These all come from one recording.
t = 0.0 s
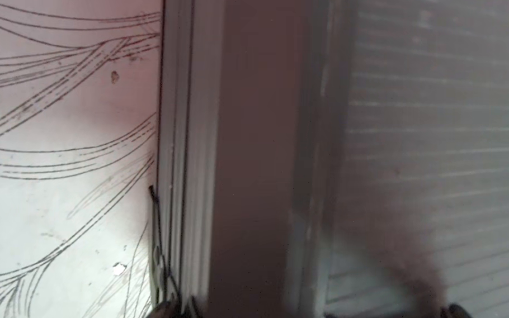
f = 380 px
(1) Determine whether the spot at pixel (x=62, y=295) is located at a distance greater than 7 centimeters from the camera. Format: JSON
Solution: {"result": true}
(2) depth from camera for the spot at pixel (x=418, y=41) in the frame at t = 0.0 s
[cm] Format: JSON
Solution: {"result_cm": 6.7}
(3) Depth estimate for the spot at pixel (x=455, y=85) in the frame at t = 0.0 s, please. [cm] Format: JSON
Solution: {"result_cm": 7.2}
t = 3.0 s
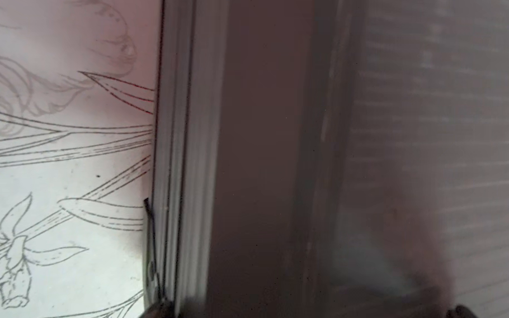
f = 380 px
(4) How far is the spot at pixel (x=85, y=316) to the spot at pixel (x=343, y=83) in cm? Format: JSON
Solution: {"result_cm": 14.6}
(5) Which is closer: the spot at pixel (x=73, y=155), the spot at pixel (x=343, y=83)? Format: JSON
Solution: {"result": "spot at pixel (x=343, y=83)"}
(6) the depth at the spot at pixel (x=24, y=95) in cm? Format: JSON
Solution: {"result_cm": 13.7}
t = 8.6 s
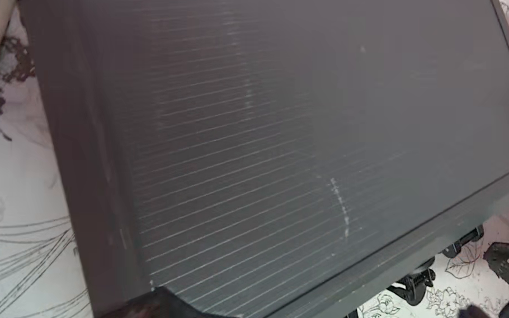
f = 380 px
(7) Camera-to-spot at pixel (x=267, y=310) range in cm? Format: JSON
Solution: {"result_cm": 17.2}
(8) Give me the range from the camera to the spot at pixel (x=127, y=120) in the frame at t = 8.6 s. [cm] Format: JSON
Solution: {"result_cm": 16.2}
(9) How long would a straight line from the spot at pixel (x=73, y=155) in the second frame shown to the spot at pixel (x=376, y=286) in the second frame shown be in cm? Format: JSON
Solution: {"result_cm": 11.5}
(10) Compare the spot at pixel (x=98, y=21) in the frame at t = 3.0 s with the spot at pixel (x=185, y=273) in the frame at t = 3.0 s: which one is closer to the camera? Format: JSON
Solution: {"result": "spot at pixel (x=185, y=273) in the frame at t = 3.0 s"}
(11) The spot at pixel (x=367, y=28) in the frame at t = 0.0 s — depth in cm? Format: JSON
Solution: {"result_cm": 6.3}
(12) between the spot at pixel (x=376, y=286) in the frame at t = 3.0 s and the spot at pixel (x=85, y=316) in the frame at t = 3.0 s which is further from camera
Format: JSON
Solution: {"result": "spot at pixel (x=85, y=316) in the frame at t = 3.0 s"}
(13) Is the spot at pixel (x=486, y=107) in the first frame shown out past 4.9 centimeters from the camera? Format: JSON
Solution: {"result": true}
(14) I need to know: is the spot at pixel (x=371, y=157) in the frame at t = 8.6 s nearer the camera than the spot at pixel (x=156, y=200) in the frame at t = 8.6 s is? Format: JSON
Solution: {"result": false}
